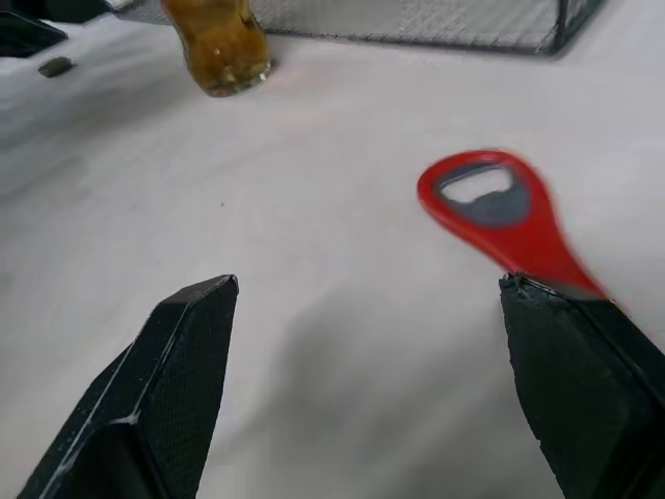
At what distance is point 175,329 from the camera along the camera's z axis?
69 millimetres

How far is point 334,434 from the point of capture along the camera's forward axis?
103 mm

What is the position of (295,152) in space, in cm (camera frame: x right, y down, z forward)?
(-1.5, -4.5, 19.5)

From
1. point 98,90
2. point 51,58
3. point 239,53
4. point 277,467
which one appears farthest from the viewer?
point 51,58

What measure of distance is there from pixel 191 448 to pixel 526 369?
0.066 metres

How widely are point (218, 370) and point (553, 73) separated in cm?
18.6

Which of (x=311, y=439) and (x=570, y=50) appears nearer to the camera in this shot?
(x=311, y=439)

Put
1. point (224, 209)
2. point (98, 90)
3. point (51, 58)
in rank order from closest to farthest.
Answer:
1. point (224, 209)
2. point (98, 90)
3. point (51, 58)

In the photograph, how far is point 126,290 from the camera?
16.3 centimetres

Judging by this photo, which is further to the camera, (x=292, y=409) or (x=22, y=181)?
(x=22, y=181)

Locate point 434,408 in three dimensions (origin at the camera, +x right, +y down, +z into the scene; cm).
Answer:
(2.7, 4.0, 10.2)

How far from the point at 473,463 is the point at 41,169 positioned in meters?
0.291

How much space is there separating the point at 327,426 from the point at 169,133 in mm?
204

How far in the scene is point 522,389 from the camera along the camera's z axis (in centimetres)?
8.3

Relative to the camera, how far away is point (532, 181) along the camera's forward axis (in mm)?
142

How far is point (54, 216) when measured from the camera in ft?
0.711

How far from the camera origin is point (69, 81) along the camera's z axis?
1.193 ft

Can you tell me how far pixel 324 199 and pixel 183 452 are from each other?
0.116m

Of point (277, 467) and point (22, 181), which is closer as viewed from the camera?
point (277, 467)

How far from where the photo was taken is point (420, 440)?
0.097 metres

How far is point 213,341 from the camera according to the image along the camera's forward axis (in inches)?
3.27

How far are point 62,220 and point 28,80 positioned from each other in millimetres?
291

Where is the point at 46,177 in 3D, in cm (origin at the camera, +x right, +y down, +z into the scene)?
(-17.4, -4.3, 25.0)
